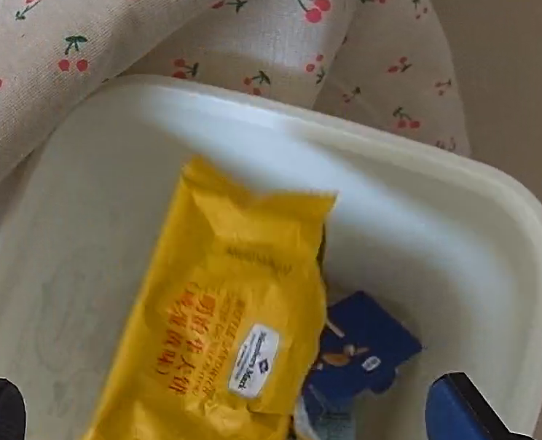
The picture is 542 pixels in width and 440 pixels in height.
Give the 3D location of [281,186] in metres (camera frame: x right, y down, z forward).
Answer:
(0.005, -0.016, 0.257)

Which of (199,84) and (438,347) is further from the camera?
(438,347)

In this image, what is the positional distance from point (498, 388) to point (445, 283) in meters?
0.089

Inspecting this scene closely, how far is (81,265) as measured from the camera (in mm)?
264

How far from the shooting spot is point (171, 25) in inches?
7.04

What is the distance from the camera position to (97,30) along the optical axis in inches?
6.44

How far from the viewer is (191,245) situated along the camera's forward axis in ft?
0.690

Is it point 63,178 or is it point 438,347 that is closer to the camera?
point 63,178

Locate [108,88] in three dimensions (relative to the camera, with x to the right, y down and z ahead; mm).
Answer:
(-66, -54, 208)

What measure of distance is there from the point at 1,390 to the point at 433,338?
0.952 feet

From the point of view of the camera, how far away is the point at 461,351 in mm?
270

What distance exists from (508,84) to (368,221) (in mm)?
323

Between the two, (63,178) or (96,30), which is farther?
(63,178)

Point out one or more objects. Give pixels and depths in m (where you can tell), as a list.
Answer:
- wrapper (220, 354)
- bin (529, 237): 0.190 m
- carton (366, 347): 0.365 m

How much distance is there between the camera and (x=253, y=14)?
8.14 inches

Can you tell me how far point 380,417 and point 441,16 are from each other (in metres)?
0.394

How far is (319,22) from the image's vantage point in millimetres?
210

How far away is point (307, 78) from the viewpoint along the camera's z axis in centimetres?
22.6
